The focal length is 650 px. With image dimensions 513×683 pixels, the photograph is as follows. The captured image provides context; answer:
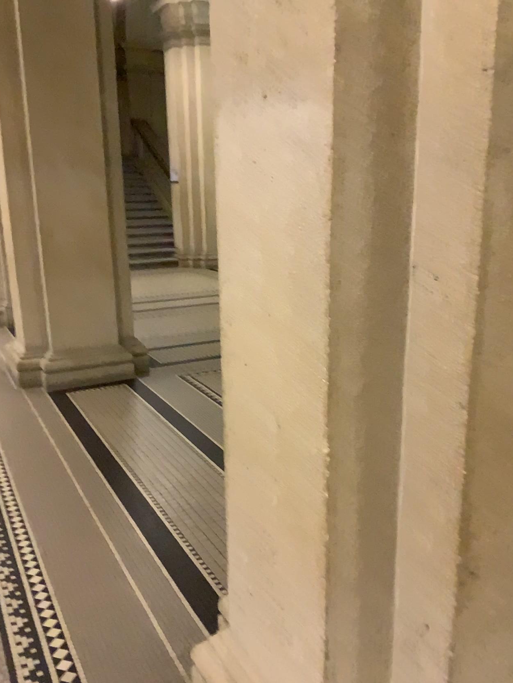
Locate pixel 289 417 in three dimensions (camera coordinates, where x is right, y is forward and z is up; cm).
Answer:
(7, 141, -16)

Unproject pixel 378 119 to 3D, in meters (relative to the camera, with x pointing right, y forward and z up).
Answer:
(0.22, 1.20, 0.40)

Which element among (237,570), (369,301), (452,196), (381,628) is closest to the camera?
(452,196)

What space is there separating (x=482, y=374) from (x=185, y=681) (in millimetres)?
1500

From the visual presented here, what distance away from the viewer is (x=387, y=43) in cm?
117

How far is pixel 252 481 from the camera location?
1.65m

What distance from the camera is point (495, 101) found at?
42.4 inches

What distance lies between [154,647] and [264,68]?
1902 mm

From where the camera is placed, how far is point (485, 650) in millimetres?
1376

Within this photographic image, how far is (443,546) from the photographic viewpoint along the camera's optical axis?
1.30 m

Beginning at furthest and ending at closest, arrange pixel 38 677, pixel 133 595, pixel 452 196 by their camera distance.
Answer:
pixel 133 595
pixel 38 677
pixel 452 196

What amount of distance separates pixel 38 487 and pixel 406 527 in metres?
2.58

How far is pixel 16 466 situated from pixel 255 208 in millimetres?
2862

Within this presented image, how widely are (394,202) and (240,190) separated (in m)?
0.40

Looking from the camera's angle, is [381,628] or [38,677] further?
[38,677]

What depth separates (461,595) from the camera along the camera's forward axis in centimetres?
131

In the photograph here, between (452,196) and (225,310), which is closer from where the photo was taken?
(452,196)

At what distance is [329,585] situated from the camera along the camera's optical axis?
4.57ft

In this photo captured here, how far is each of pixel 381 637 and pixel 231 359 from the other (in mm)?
750

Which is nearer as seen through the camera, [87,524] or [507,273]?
[507,273]

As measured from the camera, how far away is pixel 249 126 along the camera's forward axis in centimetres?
142

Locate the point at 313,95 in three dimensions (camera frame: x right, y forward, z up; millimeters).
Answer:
(104, 1188, 446)

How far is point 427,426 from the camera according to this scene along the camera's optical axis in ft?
4.28
